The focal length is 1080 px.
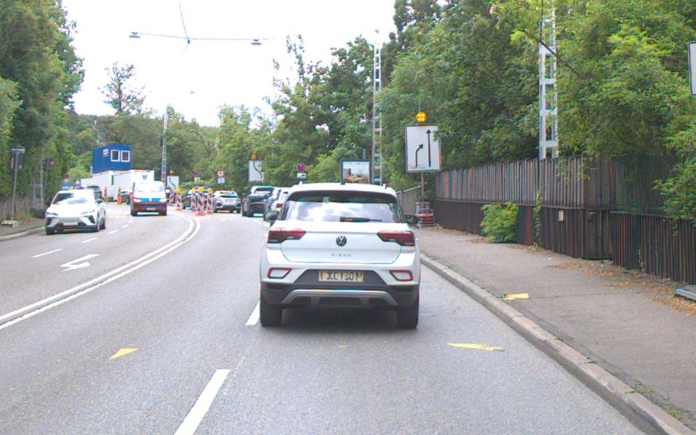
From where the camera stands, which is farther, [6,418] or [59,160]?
[59,160]

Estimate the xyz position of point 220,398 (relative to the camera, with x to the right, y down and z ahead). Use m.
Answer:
(-0.92, 1.25, 7.98)

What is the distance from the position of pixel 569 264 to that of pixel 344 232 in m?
8.91

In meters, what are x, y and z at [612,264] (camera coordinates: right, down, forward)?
(4.56, 0.79, 18.36)

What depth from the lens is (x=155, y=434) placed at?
678 cm

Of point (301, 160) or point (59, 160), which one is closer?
point (59, 160)

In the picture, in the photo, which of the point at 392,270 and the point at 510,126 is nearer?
the point at 392,270

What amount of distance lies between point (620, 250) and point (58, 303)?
9.09 m

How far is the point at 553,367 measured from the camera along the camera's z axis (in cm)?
942

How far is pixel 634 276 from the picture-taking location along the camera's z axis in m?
16.2

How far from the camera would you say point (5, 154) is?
136 feet

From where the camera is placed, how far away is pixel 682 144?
14.3m

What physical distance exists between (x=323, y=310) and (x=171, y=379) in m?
2.75

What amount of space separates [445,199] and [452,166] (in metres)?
2.99

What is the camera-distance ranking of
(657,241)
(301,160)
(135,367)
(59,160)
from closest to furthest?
1. (135,367)
2. (657,241)
3. (59,160)
4. (301,160)

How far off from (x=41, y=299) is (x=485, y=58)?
2351cm

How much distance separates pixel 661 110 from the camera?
15.0 metres

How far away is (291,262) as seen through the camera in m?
11.1

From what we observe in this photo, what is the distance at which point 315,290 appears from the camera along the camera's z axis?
36.1 feet

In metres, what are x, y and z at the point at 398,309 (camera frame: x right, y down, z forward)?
(0.54, 0.92, 11.33)

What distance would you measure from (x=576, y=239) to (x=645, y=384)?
43.4 ft

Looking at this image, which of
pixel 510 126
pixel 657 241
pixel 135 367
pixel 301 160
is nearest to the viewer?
pixel 135 367

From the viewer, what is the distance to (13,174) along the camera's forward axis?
146 ft
